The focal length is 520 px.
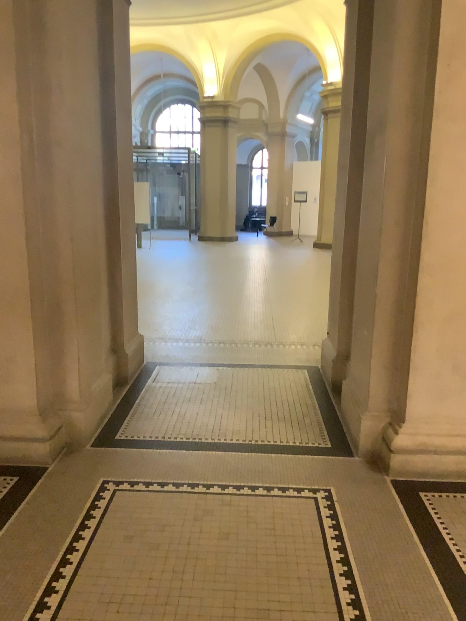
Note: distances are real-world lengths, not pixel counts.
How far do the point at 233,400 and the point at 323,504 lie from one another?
1415 mm

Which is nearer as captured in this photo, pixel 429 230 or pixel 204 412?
pixel 429 230

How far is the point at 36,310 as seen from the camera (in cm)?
287

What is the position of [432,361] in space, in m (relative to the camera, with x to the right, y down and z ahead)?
(1.09, 0.32, 2.82)

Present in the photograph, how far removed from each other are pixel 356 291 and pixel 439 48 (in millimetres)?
1761

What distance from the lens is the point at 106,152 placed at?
3473 mm

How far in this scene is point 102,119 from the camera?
3322 millimetres

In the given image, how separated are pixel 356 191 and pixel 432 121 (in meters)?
1.21

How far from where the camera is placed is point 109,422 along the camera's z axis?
3.47m

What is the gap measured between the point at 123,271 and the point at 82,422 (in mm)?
1413

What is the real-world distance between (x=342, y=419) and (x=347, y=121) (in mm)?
2177

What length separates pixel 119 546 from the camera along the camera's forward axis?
2250mm

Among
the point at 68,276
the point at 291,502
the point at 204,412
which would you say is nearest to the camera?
the point at 291,502

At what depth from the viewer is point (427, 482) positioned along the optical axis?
9.12 ft

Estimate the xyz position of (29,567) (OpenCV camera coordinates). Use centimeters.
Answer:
(-83, 108, 211)

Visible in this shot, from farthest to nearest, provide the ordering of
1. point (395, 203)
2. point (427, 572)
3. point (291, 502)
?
point (395, 203) > point (291, 502) > point (427, 572)

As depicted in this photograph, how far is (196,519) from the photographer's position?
245 cm

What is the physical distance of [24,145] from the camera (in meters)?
2.72

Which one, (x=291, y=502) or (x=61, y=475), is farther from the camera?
(x=61, y=475)

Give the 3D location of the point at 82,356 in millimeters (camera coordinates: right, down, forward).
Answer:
(-958, 339, 3303)

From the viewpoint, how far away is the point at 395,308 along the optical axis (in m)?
2.94

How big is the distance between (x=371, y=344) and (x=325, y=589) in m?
1.40
